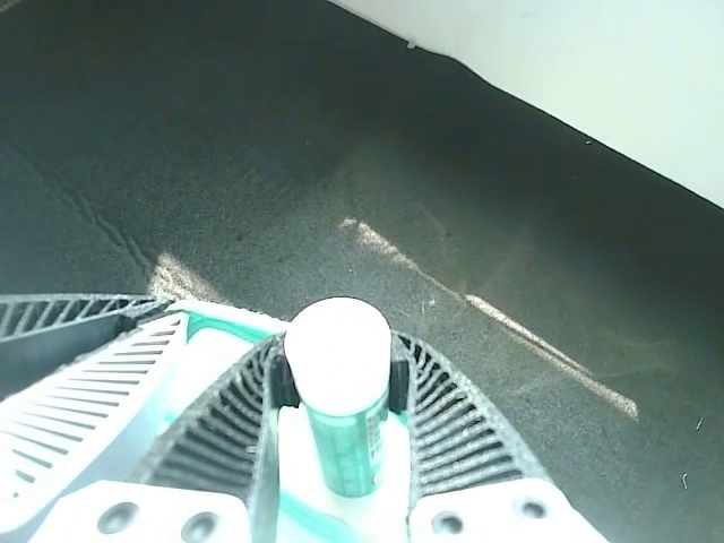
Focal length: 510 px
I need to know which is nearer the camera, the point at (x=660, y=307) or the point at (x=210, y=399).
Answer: The point at (x=210, y=399).
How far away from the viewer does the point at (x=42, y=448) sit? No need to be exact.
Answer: Around 100mm.
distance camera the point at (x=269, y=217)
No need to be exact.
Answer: Around 388mm.
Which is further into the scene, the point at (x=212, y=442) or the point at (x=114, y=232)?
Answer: The point at (x=114, y=232).
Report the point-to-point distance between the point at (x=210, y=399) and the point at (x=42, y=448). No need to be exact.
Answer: Around 33mm.
